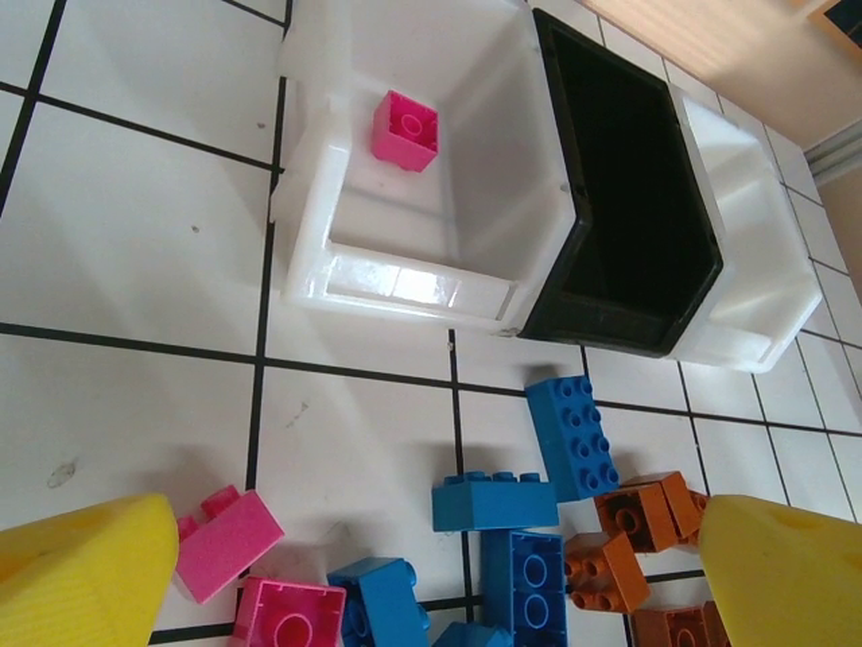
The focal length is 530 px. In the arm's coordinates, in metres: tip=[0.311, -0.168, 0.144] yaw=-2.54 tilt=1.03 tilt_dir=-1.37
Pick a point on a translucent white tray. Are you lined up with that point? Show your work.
Translucent white tray: at (406, 287)
Spot straight below the gripper: (262, 547)
Offset right in the picture ≈ 0.044 m
Offset up in the picture ≈ 0.105 m
Picture right, in the arm's axes = (cos(yaw), sin(yaw)) = (cos(-2.54), sin(-2.54)) = (-0.824, -0.566)
Picture up, in the arm's axes = (-sin(yaw), cos(yaw)) = (0.566, -0.824)
Move = offset right × picture right + offset up × picture up = 0.044 × (-0.824, -0.566) + 0.105 × (0.566, -0.824) = (0.023, -0.111) m
Target = tip + move = (0.311, -0.168) + (0.023, -0.111) = (0.334, -0.279) m
Length of the move = √(0.023² + (-0.111)²) = 0.113 m
Lined up (within 0.02 m)? 0.113 ≥ 0.02, so no
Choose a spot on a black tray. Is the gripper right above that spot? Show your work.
Black tray: at (594, 317)
Spot straight below the gripper: (262, 547)
Offset right in the picture ≈ 0.161 m
Offset up in the picture ≈ 0.121 m
Picture right, in the arm's axes = (cos(yaw), sin(yaw)) = (cos(-2.54), sin(-2.54)) = (-0.824, -0.566)
Picture up, in the arm's axes = (-sin(yaw), cos(yaw)) = (0.566, -0.824)
Move = offset right × picture right + offset up × picture up = 0.161 × (-0.824, -0.566) + 0.121 × (0.566, -0.824) = (-0.064, -0.191) m
Target = tip + move = (0.311, -0.168) + (-0.064, -0.191) = (0.247, -0.359) m
Length of the move = √((-0.064)² + (-0.191)²) = 0.201 m
Lined up (within 0.02 m)? 0.201 ≥ 0.02, so no
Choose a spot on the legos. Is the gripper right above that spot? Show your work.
Legos: at (494, 502)
Spot straight below the gripper: (262, 547)
Offset right in the picture ≈ 0.096 m
Offset up in the picture ≈ 0.021 m
Picture right, in the arm's axes = (cos(yaw), sin(yaw)) = (cos(-2.54), sin(-2.54)) = (-0.824, -0.566)
Picture up, in the arm's axes = (-sin(yaw), cos(yaw)) = (0.566, -0.824)
Move = offset right × picture right + offset up × picture up = 0.096 × (-0.824, -0.566) + 0.021 × (0.566, -0.824) = (-0.067, -0.072) m
Target = tip + move = (0.311, -0.168) + (-0.067, -0.072) = (0.244, -0.240) m
Length of the move = √((-0.067)² + (-0.072)²) = 0.098 m
Lined up (within 0.02 m)? 0.098 ≥ 0.02, so no
